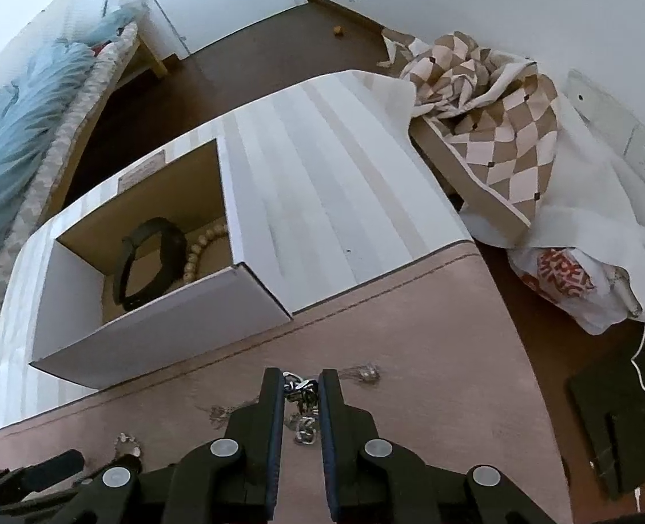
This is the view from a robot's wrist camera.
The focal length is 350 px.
Q1. Measure the straight-line distance from point column 299, row 14 to point column 468, row 384. In cm, please. A rough figure will do. Number only.
A1. 230

Q2. Measure the straight-line distance from point column 119, row 230 to point column 490, row 125. In cm, please. A rough figure will do. Number only.
A2. 64

Q3. Measure the straight-line distance from point column 514, row 404 to point column 215, row 182. In cm, please. A rough figure will do. Number only.
A3. 25

Q4. Which one is less deep in the scene, point column 299, row 14 or point column 398, row 483?
A4. point column 398, row 483

Q5. Depth of point column 490, row 125 from the viewer in cm? A rough figure will do. Number only.
A5. 59

Q6. Give me the depth of point column 468, row 384. In cm, please. A rough figure will do. Number only.
A6. 17

